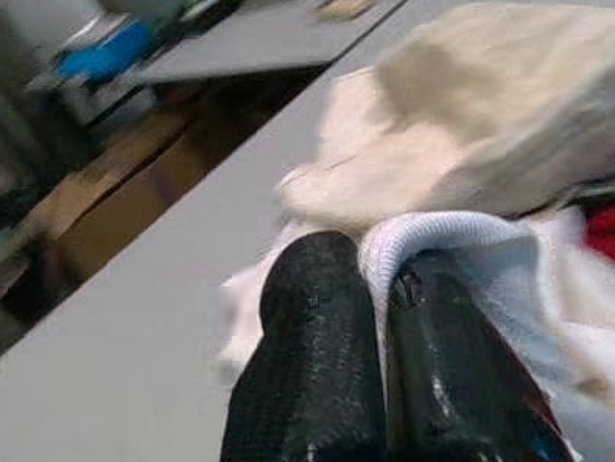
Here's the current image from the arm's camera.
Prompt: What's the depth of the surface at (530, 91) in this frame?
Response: 399 millimeters.

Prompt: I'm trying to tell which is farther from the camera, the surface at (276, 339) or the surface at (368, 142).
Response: The surface at (368, 142).

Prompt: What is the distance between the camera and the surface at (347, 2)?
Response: 1008 millimeters.

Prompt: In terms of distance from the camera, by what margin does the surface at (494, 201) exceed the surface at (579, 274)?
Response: 78 millimeters.

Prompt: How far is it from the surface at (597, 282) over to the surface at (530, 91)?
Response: 166 millimeters.

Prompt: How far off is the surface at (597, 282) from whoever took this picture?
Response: 278 millimeters.

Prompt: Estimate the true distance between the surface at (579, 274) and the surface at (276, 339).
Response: 247 millimeters.

